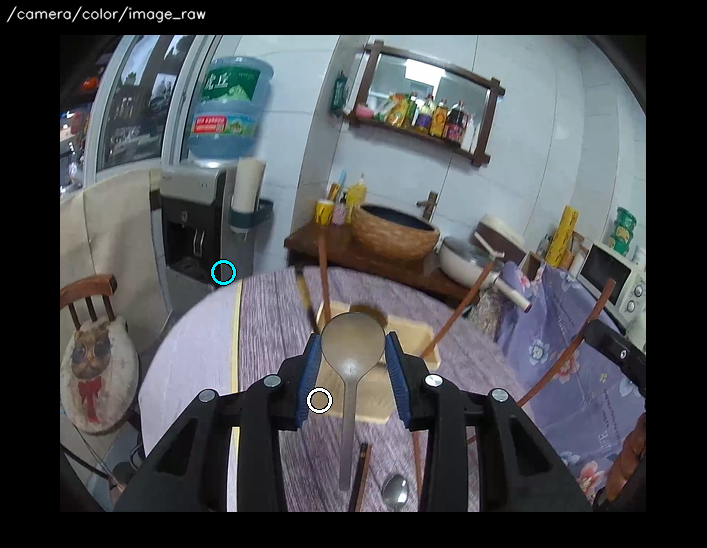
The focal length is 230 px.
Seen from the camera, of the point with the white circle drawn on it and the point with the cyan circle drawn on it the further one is the point with the cyan circle drawn on it.
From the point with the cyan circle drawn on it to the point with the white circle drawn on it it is 26 inches.
